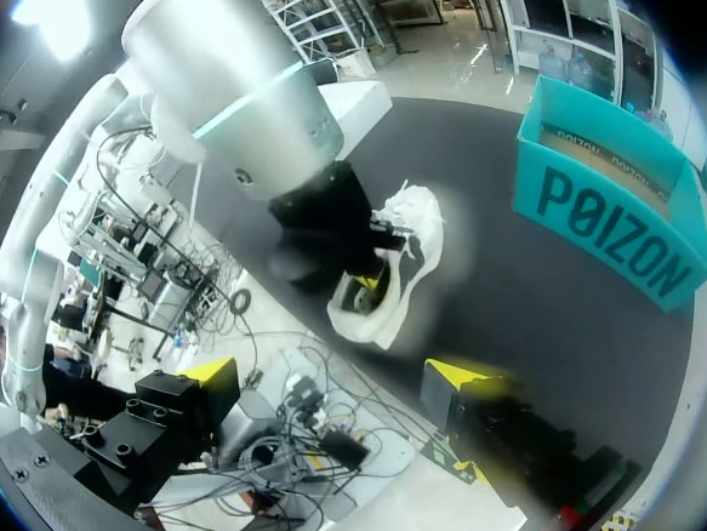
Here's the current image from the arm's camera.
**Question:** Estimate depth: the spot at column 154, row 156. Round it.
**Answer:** about 112 inches

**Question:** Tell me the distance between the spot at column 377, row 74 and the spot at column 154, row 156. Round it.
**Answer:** about 138 inches

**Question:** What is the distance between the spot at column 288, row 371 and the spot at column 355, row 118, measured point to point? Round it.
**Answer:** about 44 inches

